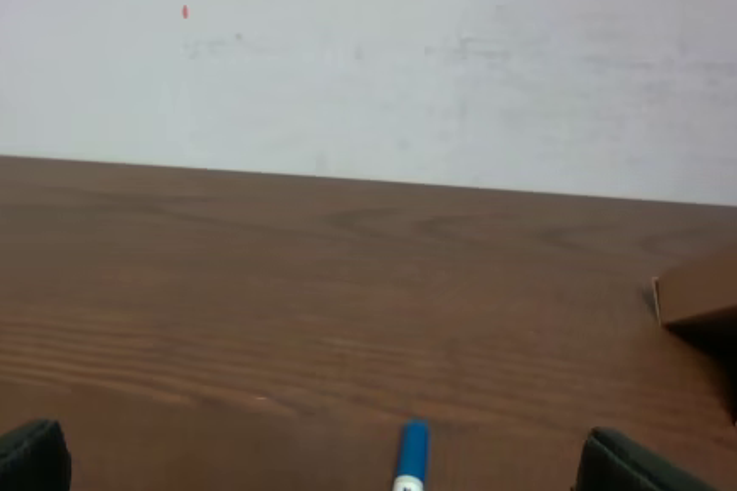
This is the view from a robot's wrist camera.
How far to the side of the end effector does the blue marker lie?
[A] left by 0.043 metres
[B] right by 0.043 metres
[B]

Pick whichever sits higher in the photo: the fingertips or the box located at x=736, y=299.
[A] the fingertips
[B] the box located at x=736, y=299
[B]

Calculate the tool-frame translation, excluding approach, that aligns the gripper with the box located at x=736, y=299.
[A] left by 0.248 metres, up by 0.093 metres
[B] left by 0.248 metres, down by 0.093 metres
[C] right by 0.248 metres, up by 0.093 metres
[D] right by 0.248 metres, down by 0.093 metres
[D]

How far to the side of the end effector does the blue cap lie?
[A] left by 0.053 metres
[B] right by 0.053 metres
[B]

